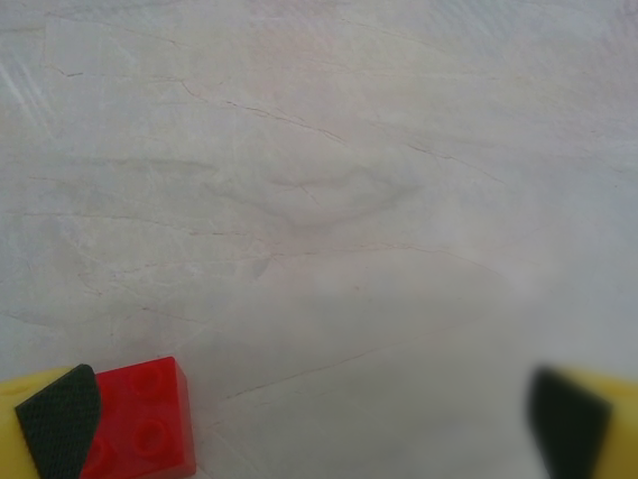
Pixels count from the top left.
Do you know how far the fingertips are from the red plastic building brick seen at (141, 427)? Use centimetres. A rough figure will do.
The red plastic building brick seen at (141, 427) is 6 cm away.
